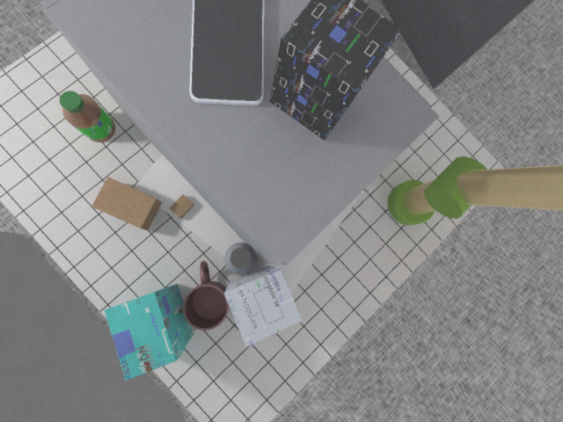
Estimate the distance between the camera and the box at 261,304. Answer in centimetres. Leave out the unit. 42.2
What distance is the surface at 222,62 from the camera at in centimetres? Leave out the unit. 36.6
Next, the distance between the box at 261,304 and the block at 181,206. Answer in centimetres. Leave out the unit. 27.9
